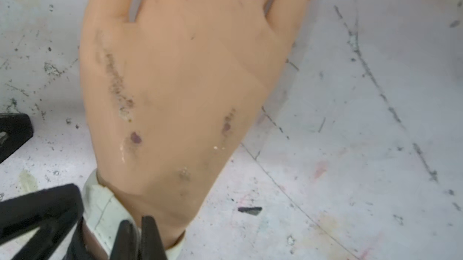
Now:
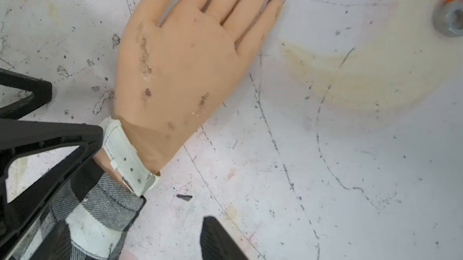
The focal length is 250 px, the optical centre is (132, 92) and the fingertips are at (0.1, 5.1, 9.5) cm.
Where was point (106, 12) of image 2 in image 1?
out of view
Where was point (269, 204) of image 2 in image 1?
[391, 207]
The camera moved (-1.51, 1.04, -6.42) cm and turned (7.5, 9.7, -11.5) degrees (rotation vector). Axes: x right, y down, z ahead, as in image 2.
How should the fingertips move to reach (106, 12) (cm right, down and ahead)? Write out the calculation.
Same point in image 1: out of view, so can't triangulate
Depth ≈ 20.7 cm
Right of the camera ≈ -2.2 cm
Down from the camera ≈ -6.2 cm
Offset = (right, down, depth) - fingertips = (-2.2, -6.2, 20.7) - (0.1, 5.1, 9.5) = (-2.3, -11.3, 11.2) cm
If I closed now, would that point be between the fingertips? no
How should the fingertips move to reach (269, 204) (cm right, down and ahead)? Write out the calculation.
Same point in image 1: (391, 207)
Lens distortion: small
Corrected for the turn = (391, 207) rotated by (-7.5, -9.7, 11.5) degrees = (304, 273)
Shift in y = 273 - 204 = 69 px
Pixels from centre = 273 - 92 = 181 px
Depth = (focal length × move down - pixels from centre × move ahead) / shift = (250 × 1.04 - 181 × (-6.42)) / 69 = (260 - (-1162.02)) / 69 = 1422.02 / 69 = 20.6 cm
Right of the camera ≈ 11.3 cm
Down from the camera ≈ 8.7 cm
Offset = (right, down, depth) - fingertips = (11.3, 8.7, 20.6) - (0.1, 5.1, 9.5) = (11.2, 3.6, 11.1) cm
If I closed now, would that point be between the fingertips? no
